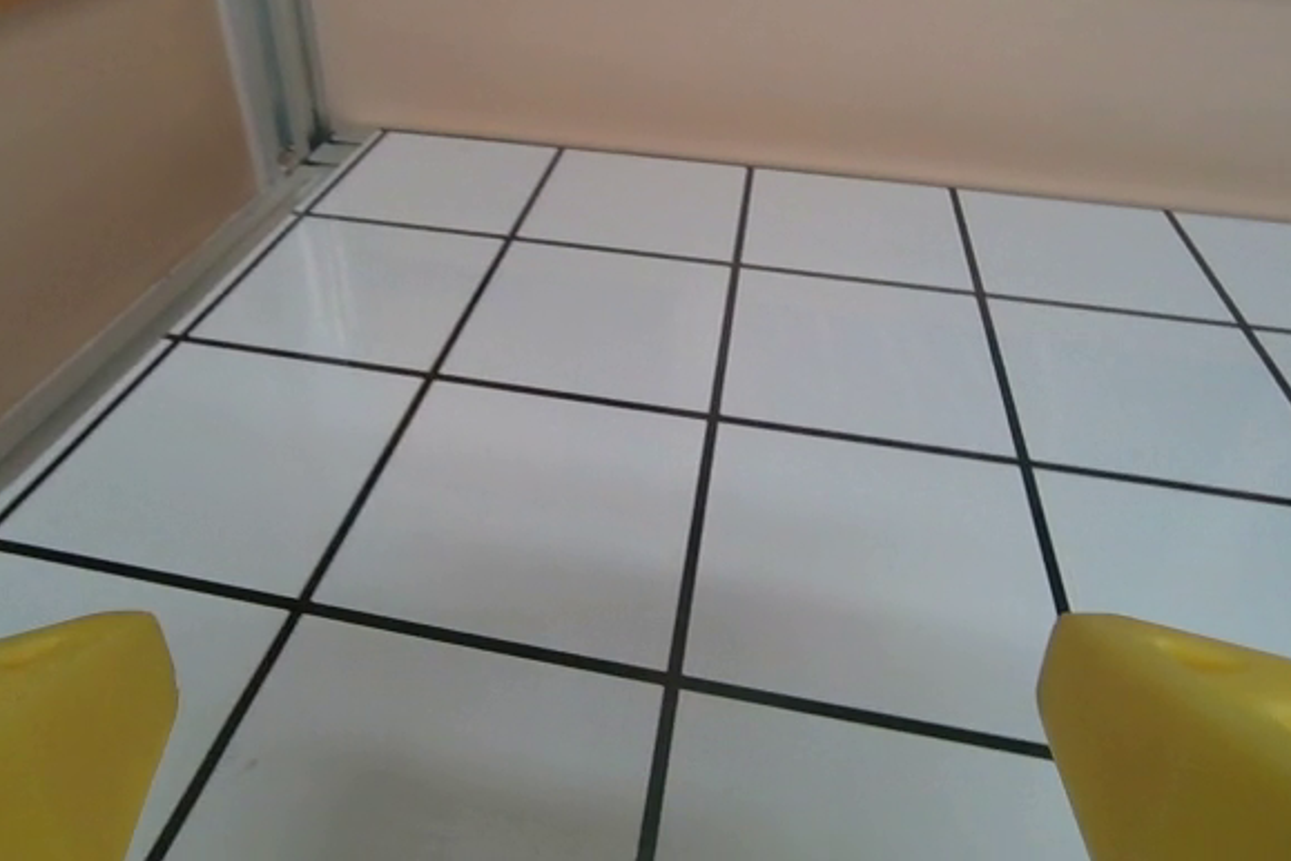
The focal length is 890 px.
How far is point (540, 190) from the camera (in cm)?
43.1
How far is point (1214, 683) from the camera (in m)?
0.073
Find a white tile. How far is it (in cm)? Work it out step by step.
Location: (386, 748)
Edges: (235, 742), (652, 742)
Size in pixels = 652 - 235 = 417 px
Physical size: about 9.6 cm
Depth = focal length * physical size / size in pixels = 890 * 9.6 / 417 = 20.5 cm
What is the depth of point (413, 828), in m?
0.187
